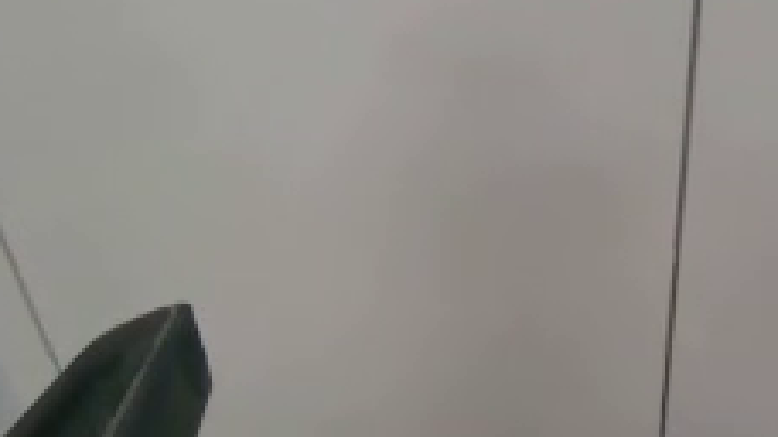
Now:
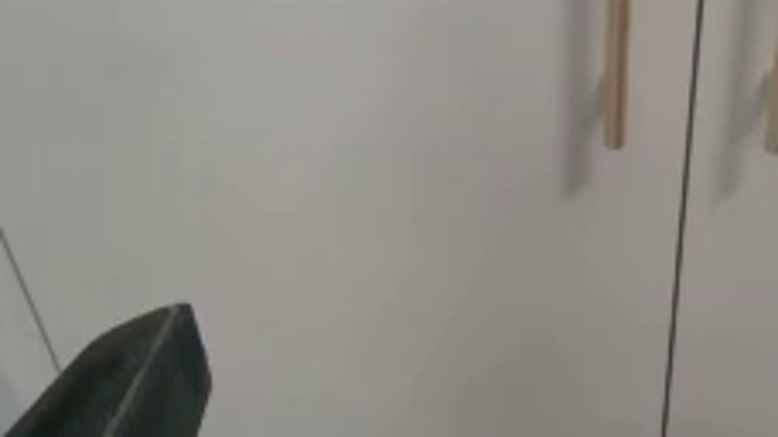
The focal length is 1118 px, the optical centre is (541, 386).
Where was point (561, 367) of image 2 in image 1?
[560, 191]
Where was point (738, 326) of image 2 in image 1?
[763, 135]
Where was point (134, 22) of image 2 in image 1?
out of view
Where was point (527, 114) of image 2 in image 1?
out of view
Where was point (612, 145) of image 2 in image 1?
out of view
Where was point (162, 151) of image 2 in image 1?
out of view
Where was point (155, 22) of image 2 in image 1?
out of view
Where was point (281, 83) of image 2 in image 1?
out of view
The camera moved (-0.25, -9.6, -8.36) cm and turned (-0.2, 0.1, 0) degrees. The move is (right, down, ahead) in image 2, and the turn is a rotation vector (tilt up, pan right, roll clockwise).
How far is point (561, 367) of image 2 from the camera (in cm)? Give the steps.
In image 1: (560, 191)
Lens distortion: small
With the camera's turn undone = (560, 191) rotated by (0.2, -0.1, 0) degrees = (558, 187)
Parallax in y = 187 − 367 = -180 px
Pixels from centre = 187 − 386 = -199 px
Depth = (focal length × move down − pixels from centre × move ahead) ÷ parallax = (1118 × (-9.6) − (-199) × (-8.36)) ÷ (-180) = (-10732.8 − 1663.64) ÷ (-180) = -12396.44 ÷ (-180) = 68.9 cm
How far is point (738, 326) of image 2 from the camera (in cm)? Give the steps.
In image 1: (763, 135)
Lens distortion: small
With the camera's turn undone = (763, 135) rotated by (0.2, -0.1, 0) degrees = (761, 131)
Parallax in y = 131 − 326 = -195 px
Pixels from centre = 131 − 386 = -255 px
Depth = (focal length × move down − pixels from centre × move ahead) ÷ parallax = (1118 × (-9.6) − (-255) × (-8.36)) ÷ (-195) = (-10732.8 − 2131.8) ÷ (-195) = -12864.6 ÷ (-195) = 66.0 cm
